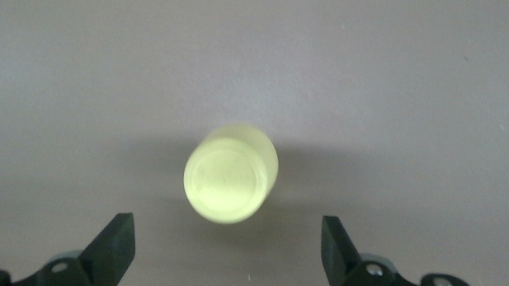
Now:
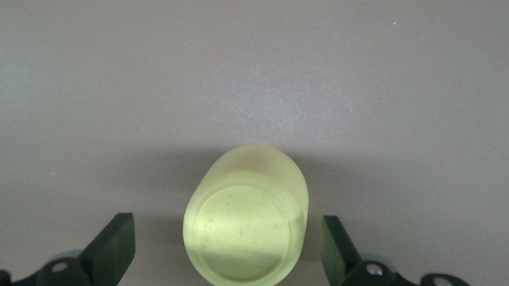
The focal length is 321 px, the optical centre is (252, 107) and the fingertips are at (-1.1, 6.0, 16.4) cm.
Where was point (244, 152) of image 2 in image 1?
[227, 129]
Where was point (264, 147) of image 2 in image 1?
[243, 124]
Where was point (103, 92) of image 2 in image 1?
[107, 86]
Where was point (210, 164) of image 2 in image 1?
[201, 141]
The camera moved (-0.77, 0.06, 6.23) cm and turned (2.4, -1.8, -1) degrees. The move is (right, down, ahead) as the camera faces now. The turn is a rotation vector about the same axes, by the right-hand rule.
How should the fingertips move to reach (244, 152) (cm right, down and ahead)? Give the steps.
Same point in image 1: (227, 129)
Lens distortion: small
Corrected for the turn = (227, 129) rotated by (-2.4, 1.8, 1) degrees = (237, 142)
Parallax in y = 142 - 152 = -10 px
Pixels from centre = 142 - 107 = 35 px
Depth = (focal length × move down - pixels from centre × move ahead) / parallax = (321 × 0.06 - 35 × 6.23) / (-10) = (19.26 - 218.05) / (-10) = -198.79 / (-10) = 19.9 cm
Right of the camera = (x - centre x) × depth / focal length = (244 - 252) × 19.9 / 321 = -0.5 cm
Down from the camera = (y - centre y) × depth / focal length = (152 - 107) × 19.9 / 321 = 2.8 cm
From the fingertips = (right, down, depth) - fingertips = (-0.5, 2.8, 19.9) - (-1.1, 6.0, 16.4) = (0.6, -3.2, 3.5) cm
Would closing now pinch that exact spot? no
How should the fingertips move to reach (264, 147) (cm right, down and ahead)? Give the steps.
Same point in image 1: (243, 124)
Lens distortion: small
Corrected for the turn = (243, 124) rotated by (-2.4, 1.8, 1) degrees = (253, 137)
Parallax in x = 253 - 264 = -11 px
Pixels from centre = 253 - 252 = 1 px
Depth = (focal length × move right - pixels from centre × move ahead) / parallax = (321 × (-0.77) - 1 × 6.23) / (-11) = (-247.17 - 6.23) / (-11) = -253.4 / (-11) = 23.0 cm
Right of the camera = (x - centre x) × depth / focal length = (264 - 252) × 23.0 / 321 = 0.9 cm
Down from the camera = (y - centre y) × depth / focal length = (147 - 107) × 23.0 / 321 = 2.9 cm
From the fingertips = (right, down, depth) - fingertips = (0.9, 2.9, 23.0) - (-1.1, 6.0, 16.4) = (2.0, -3.1, 6.6) cm
Would closing now pinch that exact spot? no
